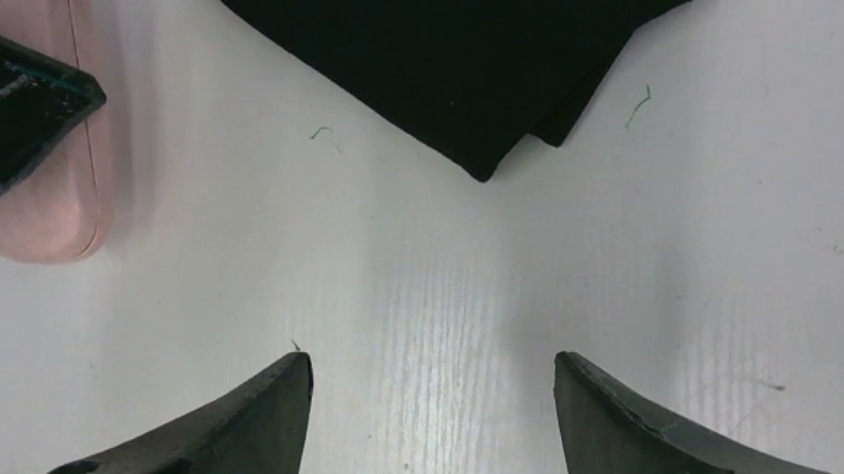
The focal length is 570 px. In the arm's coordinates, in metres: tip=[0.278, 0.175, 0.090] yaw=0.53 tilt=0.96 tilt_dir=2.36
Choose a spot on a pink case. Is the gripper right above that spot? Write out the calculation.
Pink case: at (51, 218)
Going straight down, the gripper lands at: (502, 346)
Gap right in the image ≈ -0.180 m
Gap up in the image ≈ 0.052 m
Image right, in the arm's axes = (cos(yaw), sin(yaw)) = (cos(0.53), sin(0.53)) = (0.863, 0.506)
Image up, in the arm's axes = (-sin(yaw), cos(yaw)) = (-0.506, 0.863)
Move = gap right · image right + gap up · image up = -0.180 · (0.863, 0.506) + 0.052 · (-0.506, 0.863) = (-0.182, -0.046) m
Target = tip + move = (0.278, 0.175) + (-0.182, -0.046) = (0.096, 0.129) m
Distance to move = √((-0.182)² + (-0.046)²) = 0.188 m
Lined up (within 0.02 m)? 0.188 ≥ 0.02, so no
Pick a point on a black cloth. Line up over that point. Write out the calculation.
Black cloth: at (479, 50)
Going straight down, the gripper lands at: (502, 346)
Gap right in the image ≈ -0.003 m
Gap up in the image ≈ 0.110 m
Image right, in the arm's axes = (cos(yaw), sin(yaw)) = (cos(0.53), sin(0.53)) = (0.863, 0.506)
Image up, in the arm's axes = (-sin(yaw), cos(yaw)) = (-0.506, 0.863)
Move = gap right · image right + gap up · image up = -0.003 · (0.863, 0.506) + 0.110 · (-0.506, 0.863) = (-0.058, 0.093) m
Target = tip + move = (0.278, 0.175) + (-0.058, 0.093) = (0.220, 0.268) m
Distance to move = √((-0.058)² + 0.093²) = 0.110 m
Lined up already (within 0.02 m)? 0.110 ≥ 0.02, so no
